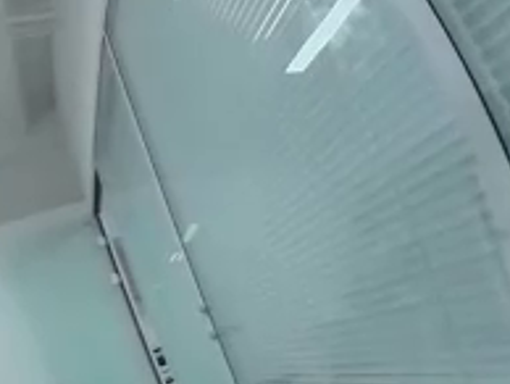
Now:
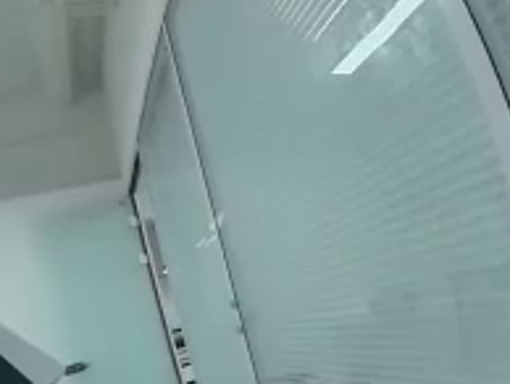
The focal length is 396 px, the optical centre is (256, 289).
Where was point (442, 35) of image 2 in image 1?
[394, 17]
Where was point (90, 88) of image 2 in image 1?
[45, 110]
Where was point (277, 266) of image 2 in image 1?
[247, 271]
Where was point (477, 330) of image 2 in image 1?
[461, 313]
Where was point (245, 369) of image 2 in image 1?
[224, 377]
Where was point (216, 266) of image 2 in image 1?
[187, 279]
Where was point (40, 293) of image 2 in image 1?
[14, 325]
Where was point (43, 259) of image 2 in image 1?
[13, 289]
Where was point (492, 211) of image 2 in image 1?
[464, 186]
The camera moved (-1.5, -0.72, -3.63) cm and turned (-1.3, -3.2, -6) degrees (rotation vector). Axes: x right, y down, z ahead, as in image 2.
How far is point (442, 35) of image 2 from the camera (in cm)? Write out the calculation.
Same point in image 1: (394, 17)
Lens distortion: too large to triangulate
Depth ≈ 44.3 cm
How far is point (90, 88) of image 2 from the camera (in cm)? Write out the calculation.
Same point in image 1: (45, 110)
Lens distortion: too large to triangulate
Depth ≈ 310.6 cm
